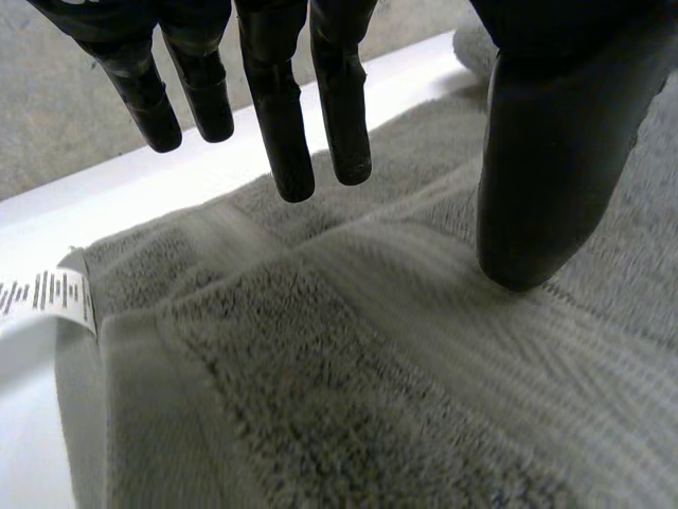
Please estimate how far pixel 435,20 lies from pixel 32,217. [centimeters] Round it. 66
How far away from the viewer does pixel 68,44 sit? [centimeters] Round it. 45
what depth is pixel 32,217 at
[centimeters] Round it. 38
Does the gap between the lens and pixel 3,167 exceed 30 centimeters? Yes.
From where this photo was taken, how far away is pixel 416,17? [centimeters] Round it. 67
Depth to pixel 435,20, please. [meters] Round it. 0.70
